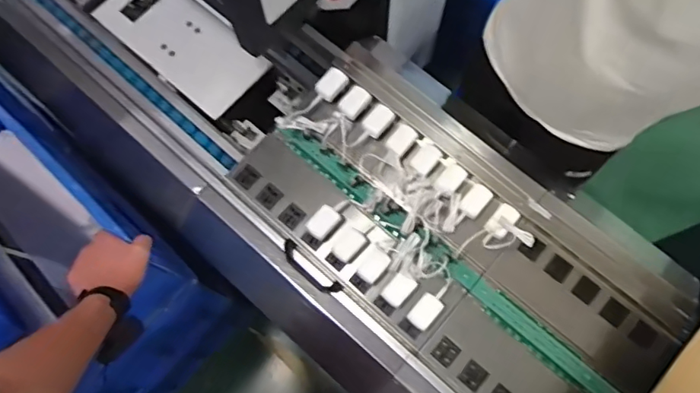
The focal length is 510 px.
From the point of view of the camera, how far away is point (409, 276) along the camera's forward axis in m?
0.90

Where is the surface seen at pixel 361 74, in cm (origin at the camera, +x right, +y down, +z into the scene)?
(2.5, -24.6, 105.0)

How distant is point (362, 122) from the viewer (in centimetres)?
98.8

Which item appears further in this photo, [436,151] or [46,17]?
[46,17]

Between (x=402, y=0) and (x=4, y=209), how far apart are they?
0.90 metres

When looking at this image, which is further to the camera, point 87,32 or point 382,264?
point 87,32

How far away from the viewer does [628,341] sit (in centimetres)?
87.9

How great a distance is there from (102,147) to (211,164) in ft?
0.79

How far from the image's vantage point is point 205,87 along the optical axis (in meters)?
1.12

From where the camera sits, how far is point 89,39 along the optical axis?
111.8 cm

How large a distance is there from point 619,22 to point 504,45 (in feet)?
0.87

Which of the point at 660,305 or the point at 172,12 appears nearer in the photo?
the point at 660,305

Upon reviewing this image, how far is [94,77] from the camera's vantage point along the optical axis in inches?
42.46

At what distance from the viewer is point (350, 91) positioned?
3.267ft

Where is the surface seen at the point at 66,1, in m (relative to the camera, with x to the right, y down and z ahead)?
(-0.636, -0.438, 1.187)

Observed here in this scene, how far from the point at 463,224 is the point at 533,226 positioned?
0.12m

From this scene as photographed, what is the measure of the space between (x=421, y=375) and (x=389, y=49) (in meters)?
0.81

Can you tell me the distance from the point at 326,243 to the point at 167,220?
37.2 centimetres

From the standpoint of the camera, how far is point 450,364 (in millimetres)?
884

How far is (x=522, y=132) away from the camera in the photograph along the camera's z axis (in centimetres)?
109.8

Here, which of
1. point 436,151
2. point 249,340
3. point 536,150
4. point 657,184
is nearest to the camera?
point 436,151

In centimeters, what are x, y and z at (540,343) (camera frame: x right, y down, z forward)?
(34.0, 26.2, 89.3)

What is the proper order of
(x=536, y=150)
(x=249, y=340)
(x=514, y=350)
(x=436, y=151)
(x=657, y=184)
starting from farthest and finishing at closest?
(x=657, y=184) > (x=249, y=340) > (x=536, y=150) > (x=436, y=151) > (x=514, y=350)
